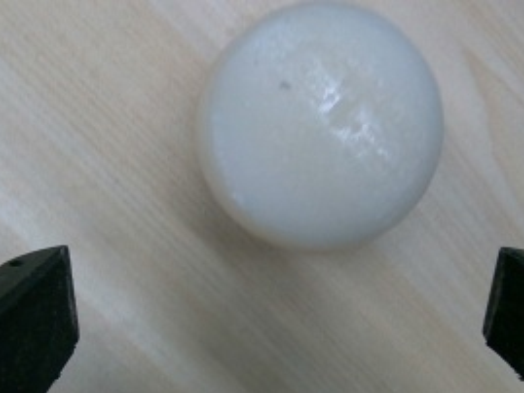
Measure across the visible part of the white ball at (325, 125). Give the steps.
True size ≈ 6.3 cm
Endpoints: (195, 125), (443, 125)
Apparent size = 443 - 195 = 248 px
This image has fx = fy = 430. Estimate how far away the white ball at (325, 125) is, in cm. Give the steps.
Depth = focal length × true size / apparent size = 430 × 6.3 / 248 = 10.9 cm
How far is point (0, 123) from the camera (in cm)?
13.0
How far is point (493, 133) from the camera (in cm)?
14.6
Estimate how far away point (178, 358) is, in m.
0.139
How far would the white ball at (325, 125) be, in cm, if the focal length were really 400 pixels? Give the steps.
Depth = focal length × true size / apparent size = 400 × 6.3 / 248 = 10.2 cm
